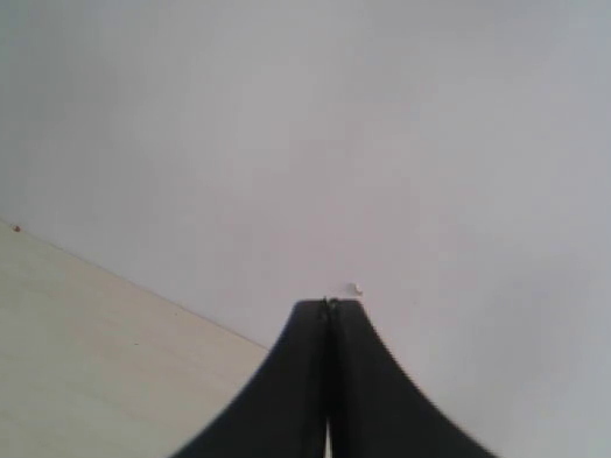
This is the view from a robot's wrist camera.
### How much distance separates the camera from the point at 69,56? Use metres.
Its depth is about 0.616 metres.

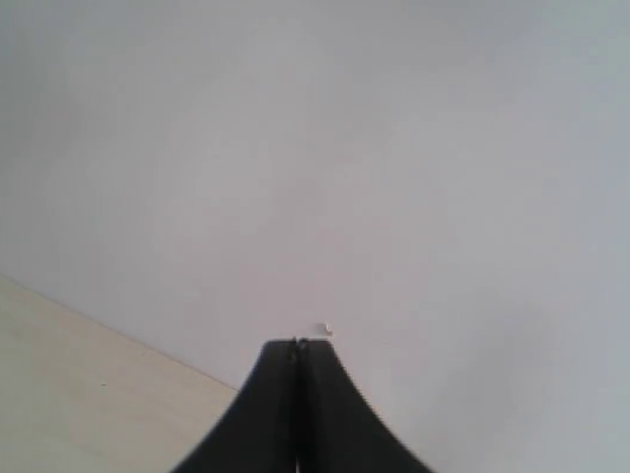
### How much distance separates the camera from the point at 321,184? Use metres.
Its depth is about 0.623 metres.

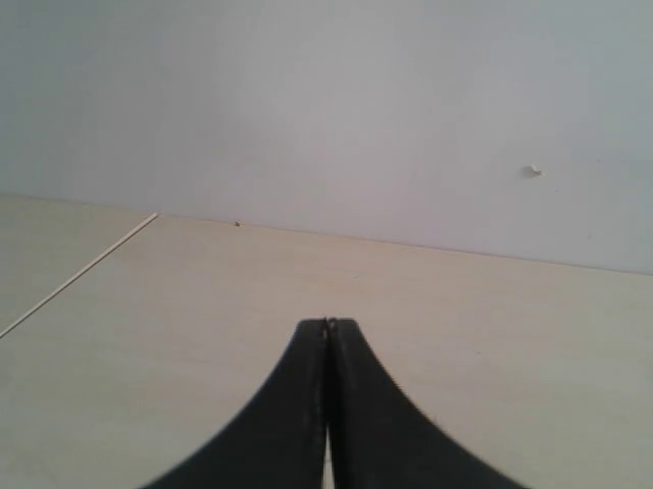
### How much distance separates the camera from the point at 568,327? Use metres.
Its depth is about 0.534 metres.

